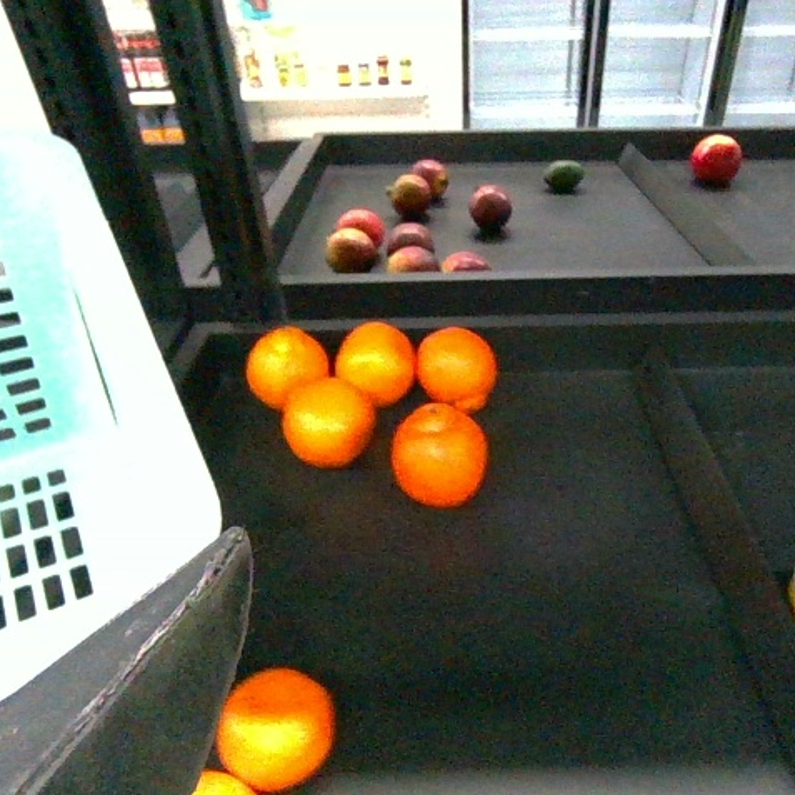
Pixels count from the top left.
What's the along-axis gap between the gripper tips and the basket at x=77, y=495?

That'd be 249 mm.

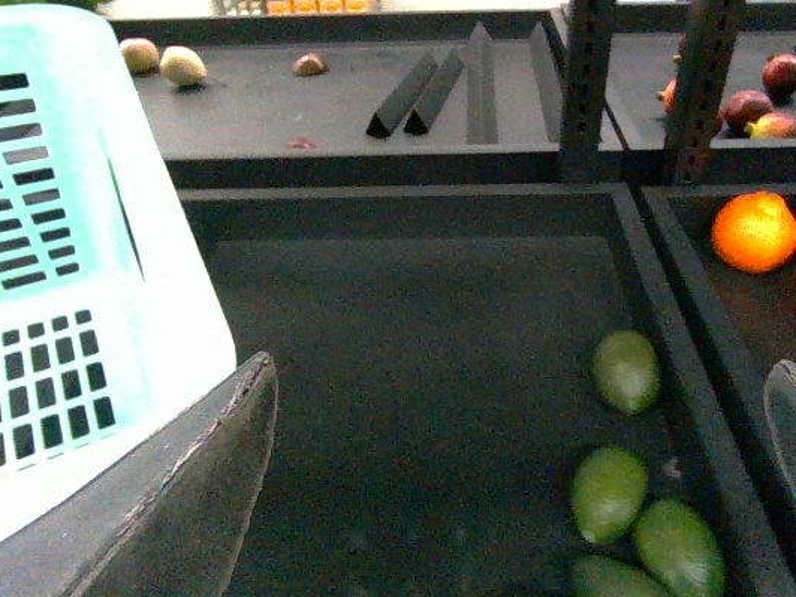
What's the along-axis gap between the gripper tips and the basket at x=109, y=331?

That'd be 244 mm.

